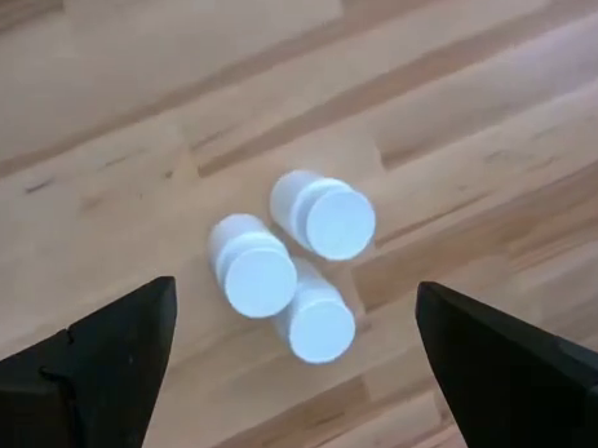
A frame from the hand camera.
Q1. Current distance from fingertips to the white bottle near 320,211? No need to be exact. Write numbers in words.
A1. ten centimetres

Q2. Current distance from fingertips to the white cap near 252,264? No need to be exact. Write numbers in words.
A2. nine centimetres

